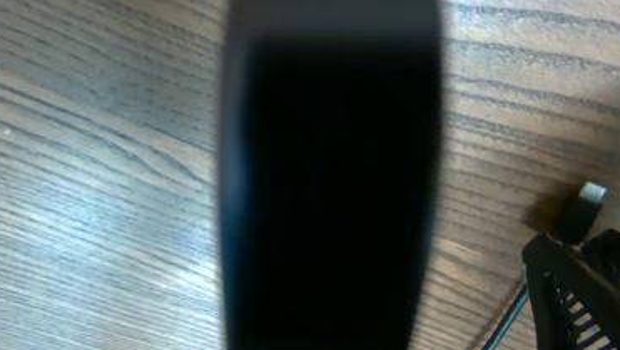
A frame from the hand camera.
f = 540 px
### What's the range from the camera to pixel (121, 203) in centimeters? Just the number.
21.3

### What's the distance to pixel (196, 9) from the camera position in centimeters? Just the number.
17.8

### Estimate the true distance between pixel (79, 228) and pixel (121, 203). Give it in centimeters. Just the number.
2.2

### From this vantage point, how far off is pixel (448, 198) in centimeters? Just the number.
22.7

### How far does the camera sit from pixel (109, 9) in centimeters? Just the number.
17.5

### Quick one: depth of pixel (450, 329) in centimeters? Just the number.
26.6

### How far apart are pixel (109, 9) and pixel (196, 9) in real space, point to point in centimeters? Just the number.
2.9

